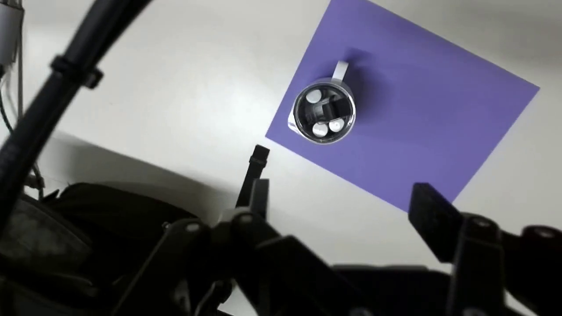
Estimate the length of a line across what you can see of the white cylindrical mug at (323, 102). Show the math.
Real span ~ 8.4 cm
Endpoints: (309, 84), (348, 133)
Apparent span = sqrt((348 - 309)**2 + (133 - 84)**2) = 63 px
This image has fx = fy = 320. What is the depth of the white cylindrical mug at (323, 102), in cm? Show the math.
Distance = focal length * real span / apparent span = 320 * 8.4 / 63 = 42.7 cm
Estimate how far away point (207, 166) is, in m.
0.603
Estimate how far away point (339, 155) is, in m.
0.547
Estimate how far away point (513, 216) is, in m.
0.523
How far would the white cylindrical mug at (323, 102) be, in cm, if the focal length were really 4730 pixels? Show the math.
Distance = focal length * real span / apparent span = 4730 * 8.4 / 63 = 630.7 cm
